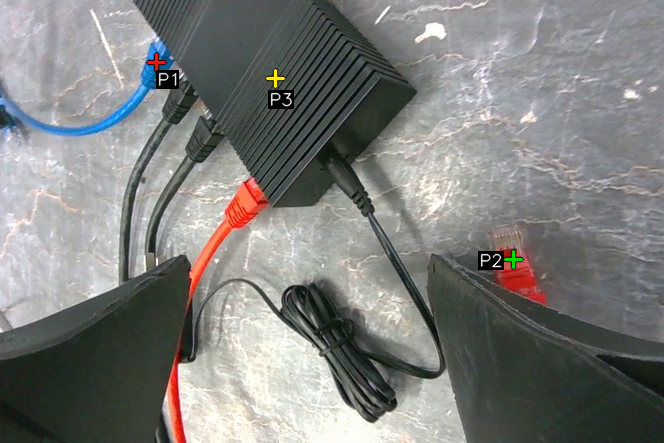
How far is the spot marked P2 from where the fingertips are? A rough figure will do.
7 cm
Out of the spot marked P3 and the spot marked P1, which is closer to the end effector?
The spot marked P3
